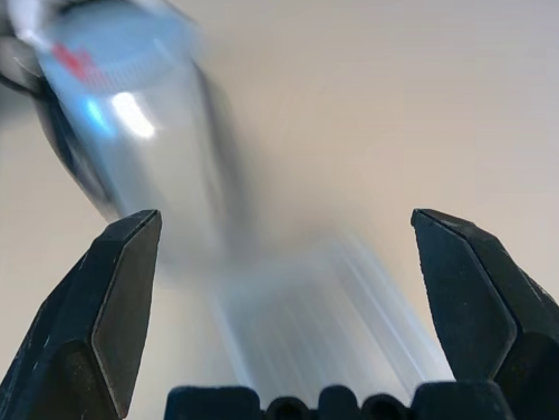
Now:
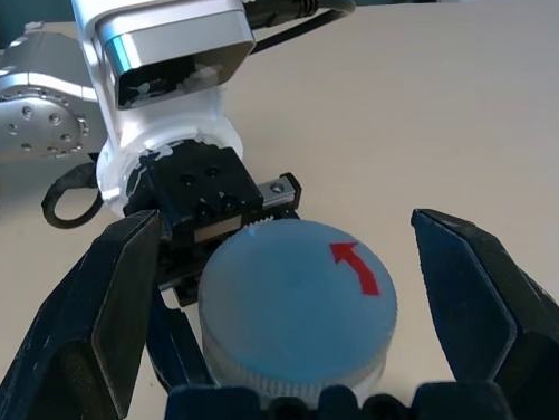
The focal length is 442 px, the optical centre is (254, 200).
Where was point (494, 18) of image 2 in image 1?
out of view
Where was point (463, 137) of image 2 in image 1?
[417, 31]
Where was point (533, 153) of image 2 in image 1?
[484, 39]
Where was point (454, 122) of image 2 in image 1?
[410, 19]
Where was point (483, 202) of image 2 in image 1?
[431, 84]
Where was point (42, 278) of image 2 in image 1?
[33, 176]
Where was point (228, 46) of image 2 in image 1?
out of view
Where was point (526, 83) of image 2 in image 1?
out of view
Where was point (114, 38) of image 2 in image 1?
out of view
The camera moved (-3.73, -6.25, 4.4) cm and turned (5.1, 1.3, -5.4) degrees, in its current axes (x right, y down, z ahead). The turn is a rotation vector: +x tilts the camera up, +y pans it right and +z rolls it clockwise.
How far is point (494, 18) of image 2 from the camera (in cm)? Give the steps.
In image 1: out of view, so can't triangulate
Estimated depth ~ 76.0 cm
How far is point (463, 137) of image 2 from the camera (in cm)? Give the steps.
In image 1: (417, 31)
Lens distortion: small
Corrected for the turn = (417, 31) rotated by (-5.1, -1.3, 5.4) degrees = (414, 91)
Disparity in x = 414 - 463 = -49 px
Pixels from centre = 414 - 254 = 160 px
Depth = (focal length * move right - pixels from centre * move ahead) / disparity = (442 * (-3.73) - 160 * 4.4) / (-49) = (-1648.66 - 704) / (-49) = -2352.66 / (-49) = 48.0 cm
